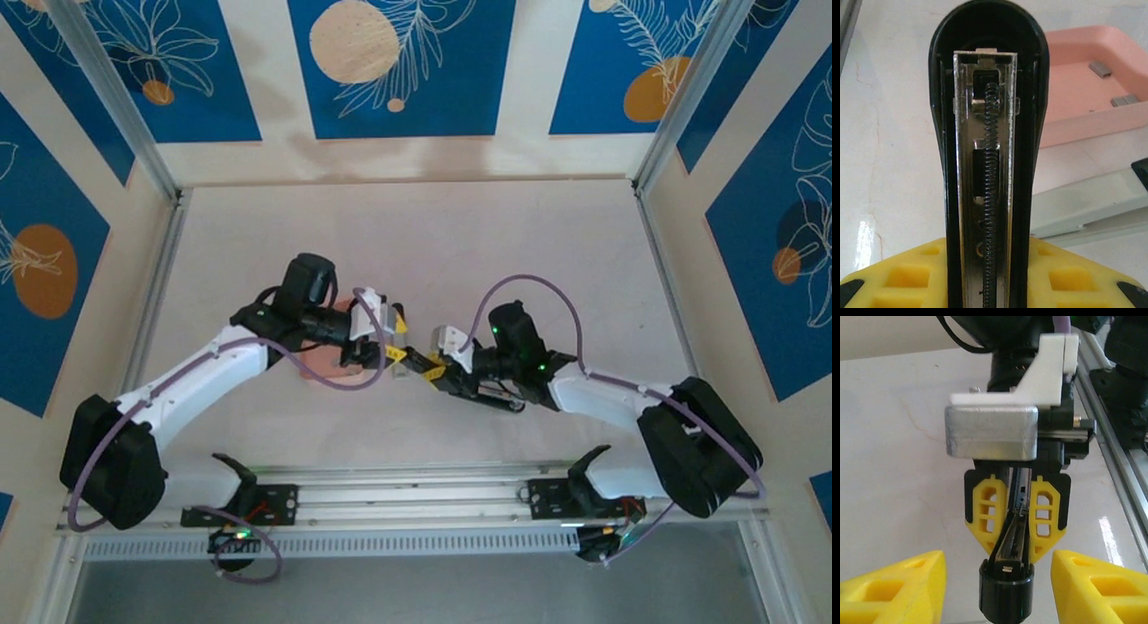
Between the pink tray @ x=1094, y=122 and the stapler @ x=986, y=129, the nearer to the camera turns out to be the stapler.
Looking through the camera, the staples @ x=1101, y=67 is about 321 millimeters away.
Between the surface at x=1113, y=77 and the surface at x=999, y=134, the one more in the foreground is the surface at x=999, y=134.
